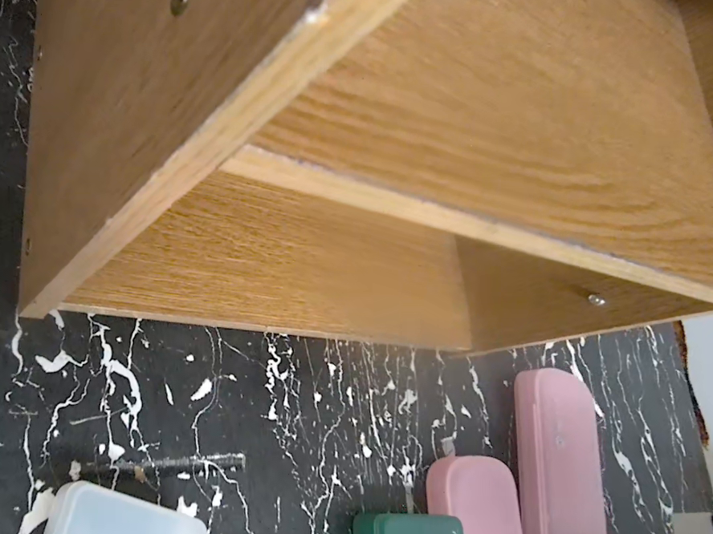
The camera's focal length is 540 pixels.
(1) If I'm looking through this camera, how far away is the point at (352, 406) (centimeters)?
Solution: 35.5 cm
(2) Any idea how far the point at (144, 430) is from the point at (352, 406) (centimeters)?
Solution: 14.6 cm
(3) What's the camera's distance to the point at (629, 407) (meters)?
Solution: 0.611 m
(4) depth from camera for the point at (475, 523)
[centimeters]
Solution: 36.8 cm
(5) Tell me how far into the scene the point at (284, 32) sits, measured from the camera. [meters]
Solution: 0.088 m
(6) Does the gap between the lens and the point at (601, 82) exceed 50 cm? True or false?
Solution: false
